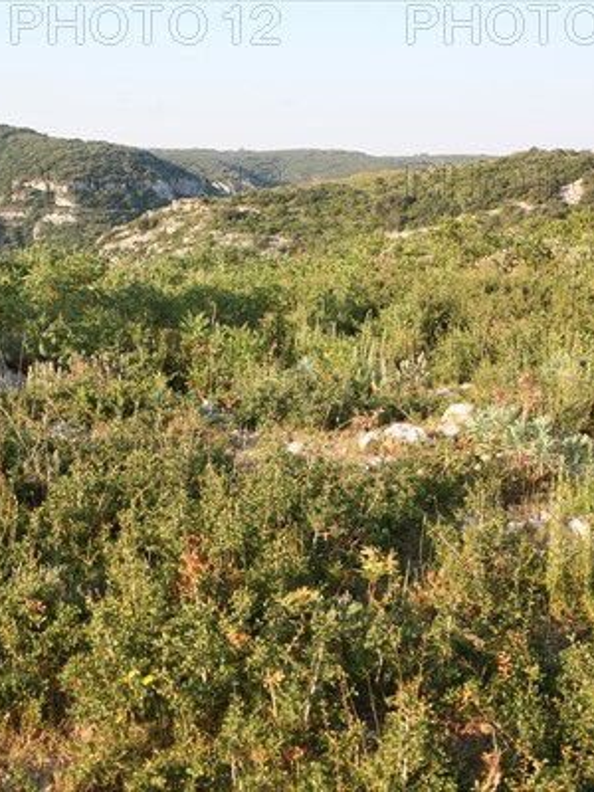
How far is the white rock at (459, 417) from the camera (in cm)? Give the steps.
Edge pixels: (469, 403), (442, 434)
Physical size: about 32.3 cm
Size in pixels = sqrt((469 - 442)^2 + (434 - 403)^2) = 41 px
Focal length: about 830 px
Distance from the camera = focal length * physical size / size in pixels = 830 * 32.3 / 41 = 653.9 cm
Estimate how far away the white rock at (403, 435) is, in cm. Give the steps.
Edge pixels: (383, 433), (429, 436)
Physical size: about 34.0 cm
Size in pixels = sqrt((429 - 383)^2 + (436 - 433)^2) = 46 px
Distance from the camera = focal length * physical size / size in pixels = 830 * 34.0 / 46 = 613.5 cm
